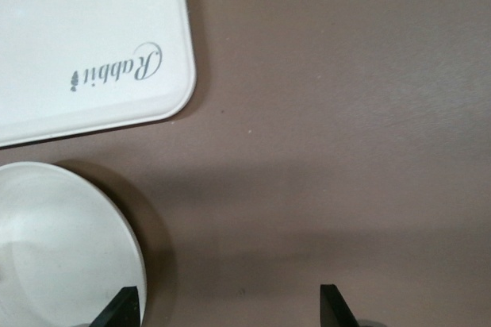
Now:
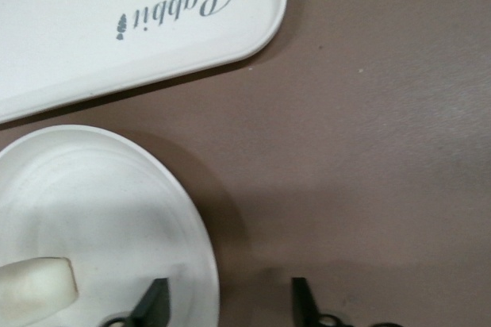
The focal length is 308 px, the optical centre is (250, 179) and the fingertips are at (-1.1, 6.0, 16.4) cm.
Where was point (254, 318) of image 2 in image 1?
[177, 303]
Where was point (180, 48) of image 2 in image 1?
[120, 103]
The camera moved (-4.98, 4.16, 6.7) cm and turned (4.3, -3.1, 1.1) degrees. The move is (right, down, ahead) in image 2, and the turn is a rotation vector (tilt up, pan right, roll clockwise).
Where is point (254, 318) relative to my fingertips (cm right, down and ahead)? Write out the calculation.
In image 1: (177, 303)
Lens distortion: small
Without the rotation = (177, 303) rotated by (-4.3, 3.1, -1.1) degrees = (195, 330)
Parallax in x = 195 - 254 = -59 px
Pixels from centre = 195 - 250 = -55 px
Depth = (focal length · move right - pixels from centre · move ahead) / parallax = (308 · (-4.98) - (-55) · 6.7) / (-59) = (-1533.84 - (-368.5)) / (-59) = -1165.34 / (-59) = 19.8 cm
Right of the camera = (x - centre x) · depth / focal length = (254 - 250) · 19.8 / 308 = 0.3 cm
Down from the camera = (y - centre y) · depth / focal length = (318 - 179) · 19.8 / 308 = 8.9 cm
From the fingertips = (right, down, depth) - fingertips = (0.3, 8.9, 19.8) - (-1.1, 6.0, 16.4) = (1.4, 2.9, 3.4) cm
Between the fingers? no
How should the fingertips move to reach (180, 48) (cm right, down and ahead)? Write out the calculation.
In image 1: (120, 103)
Lens distortion: small
Without the rotation = (120, 103) rotated by (-4.3, 3.1, -1.1) degrees = (140, 131)
Parallax in y = 131 - 48 = 83 px
Pixels from centre = 131 - 179 = -48 px
Depth = (focal length · move down - pixels from centre · move ahead) / parallax = (308 · 4.16 - (-48) · 6.7) / 83 = (1281.28 - (-321.6)) / 83 = 1602.88 / 83 = 19.3 cm
Right of the camera = (x - centre x) · depth / focal length = (180 - 250) · 19.3 / 308 = -4.4 cm
Down from the camera = (y - centre y) · depth / focal length = (48 - 179) · 19.3 / 308 = -8.2 cm
From the fingertips = (right, down, depth) - fingertips = (-4.4, -8.2, 19.3) - (-1.1, 6.0, 16.4) = (-3.3, -14.2, 2.9) cm
Between the fingers? no
